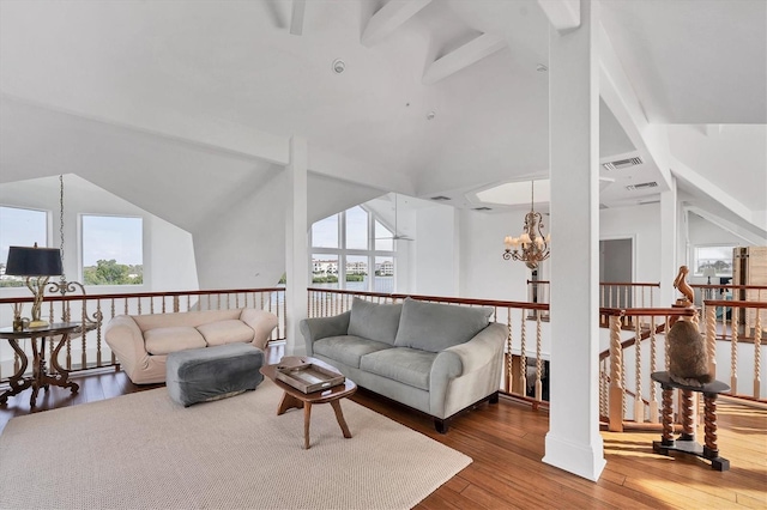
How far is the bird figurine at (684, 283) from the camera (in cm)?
250.6
